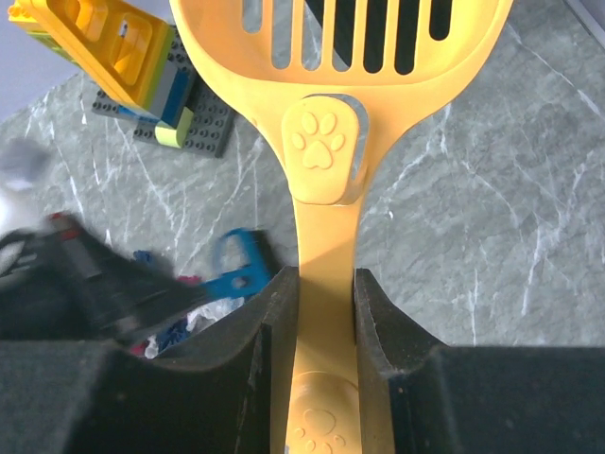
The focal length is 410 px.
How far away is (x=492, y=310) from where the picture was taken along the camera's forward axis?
0.363 metres

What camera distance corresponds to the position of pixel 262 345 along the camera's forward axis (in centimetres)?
8.3

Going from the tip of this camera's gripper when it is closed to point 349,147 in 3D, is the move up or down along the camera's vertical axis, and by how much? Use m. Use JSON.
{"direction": "up", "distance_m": 0.040}

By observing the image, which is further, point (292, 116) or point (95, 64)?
point (95, 64)

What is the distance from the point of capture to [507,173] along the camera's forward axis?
0.386 meters

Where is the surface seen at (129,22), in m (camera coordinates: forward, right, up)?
(0.416, -0.169, 0.200)

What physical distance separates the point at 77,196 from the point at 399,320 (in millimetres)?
599

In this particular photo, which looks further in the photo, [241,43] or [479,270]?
[479,270]

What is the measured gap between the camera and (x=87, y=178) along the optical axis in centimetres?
59.3

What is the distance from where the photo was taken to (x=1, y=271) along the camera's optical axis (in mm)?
273

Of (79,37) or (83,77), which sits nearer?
(79,37)

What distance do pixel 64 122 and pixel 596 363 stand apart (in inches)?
28.80

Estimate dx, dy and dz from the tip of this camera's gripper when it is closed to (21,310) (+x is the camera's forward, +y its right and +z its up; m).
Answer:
(0.106, -0.173, -0.031)

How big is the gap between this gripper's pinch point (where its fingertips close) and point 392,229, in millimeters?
280

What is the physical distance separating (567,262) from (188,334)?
15.59 inches

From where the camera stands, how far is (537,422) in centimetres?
2.8

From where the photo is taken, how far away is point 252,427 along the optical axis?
75mm

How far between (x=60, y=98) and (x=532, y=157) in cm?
66.3

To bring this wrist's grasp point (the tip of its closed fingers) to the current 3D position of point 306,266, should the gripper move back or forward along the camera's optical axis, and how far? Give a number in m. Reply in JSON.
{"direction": "back", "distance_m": 0.023}

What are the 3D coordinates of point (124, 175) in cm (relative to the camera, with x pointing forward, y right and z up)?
(56.8, -23.5, 6.9)

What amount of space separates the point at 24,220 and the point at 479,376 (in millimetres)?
311

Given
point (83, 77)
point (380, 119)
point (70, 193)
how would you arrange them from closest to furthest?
point (380, 119) < point (70, 193) < point (83, 77)

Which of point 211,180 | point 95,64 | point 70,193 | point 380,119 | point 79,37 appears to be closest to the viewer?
point 380,119

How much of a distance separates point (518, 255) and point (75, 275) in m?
0.358

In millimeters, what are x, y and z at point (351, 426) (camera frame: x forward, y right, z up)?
(134, 16, -65)

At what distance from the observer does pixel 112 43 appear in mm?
403

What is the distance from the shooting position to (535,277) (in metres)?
0.355
